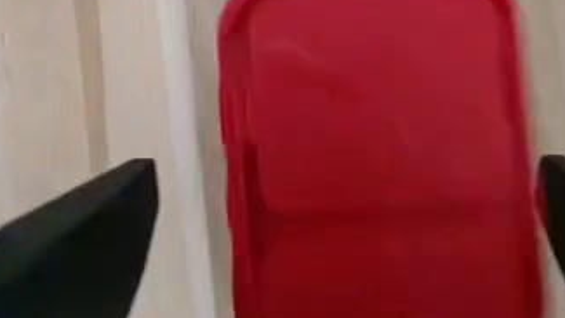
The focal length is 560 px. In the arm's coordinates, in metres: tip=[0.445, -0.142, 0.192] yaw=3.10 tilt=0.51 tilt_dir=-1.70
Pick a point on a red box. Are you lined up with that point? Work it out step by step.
Red box: at (376, 165)
Going straight down, the gripper lands at: (349, 188)
Gap right in the image ≈ 0.000 m
Gap up in the image ≈ 0.004 m
Image right, in the arm's axes = (cos(yaw), sin(yaw)) = (cos(3.10), sin(3.10)) = (-0.999, 0.042)
Image up, in the arm's axes = (-sin(yaw), cos(yaw)) = (-0.042, -0.999)
Move = gap right · image right + gap up · image up = 0.000 · (-0.999, 0.042) + 0.004 · (-0.042, -0.999) = (0.000, -0.004) m
Goal = tip + move = (0.445, -0.142) + (0.000, -0.004) = (0.445, -0.146) m
Distance to move = √(0.000² + (-0.004)²) = 0.004 m
Lined up (within 0.02 m)? 0.004 < 0.02, so yes
